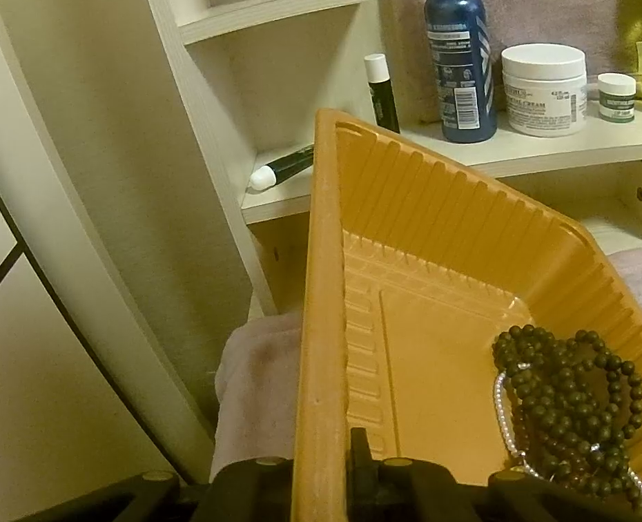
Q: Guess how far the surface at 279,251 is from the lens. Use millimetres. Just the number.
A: 384
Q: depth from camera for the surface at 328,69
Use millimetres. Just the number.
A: 376
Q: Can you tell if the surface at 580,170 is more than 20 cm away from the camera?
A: Yes.
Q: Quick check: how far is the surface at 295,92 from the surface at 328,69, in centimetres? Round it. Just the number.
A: 3
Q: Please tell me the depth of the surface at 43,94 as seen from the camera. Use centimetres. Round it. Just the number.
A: 38
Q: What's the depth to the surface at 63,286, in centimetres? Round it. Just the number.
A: 43
